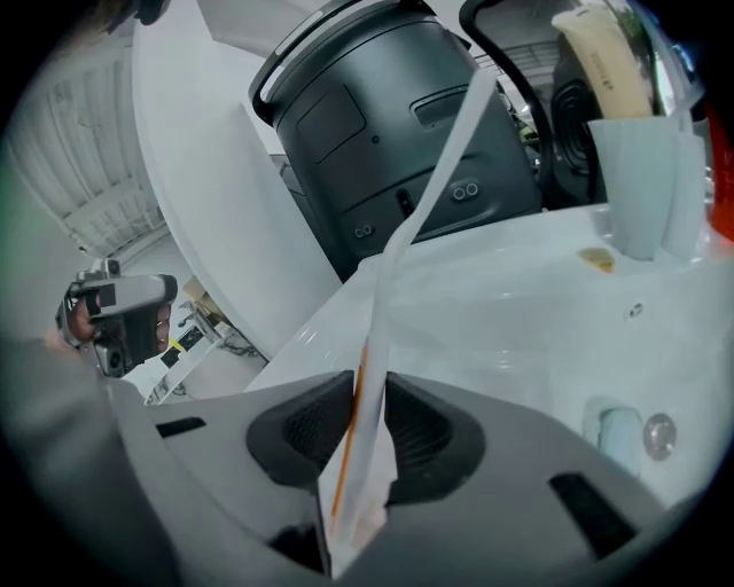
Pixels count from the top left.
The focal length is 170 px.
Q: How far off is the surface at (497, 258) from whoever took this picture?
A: 15.3 cm.
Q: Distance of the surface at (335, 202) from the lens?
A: 37.9 cm.
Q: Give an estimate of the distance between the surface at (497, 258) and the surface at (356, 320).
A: 17.1 cm.
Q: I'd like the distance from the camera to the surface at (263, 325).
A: 28.4 cm.
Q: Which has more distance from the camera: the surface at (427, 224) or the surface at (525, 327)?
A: The surface at (427, 224).
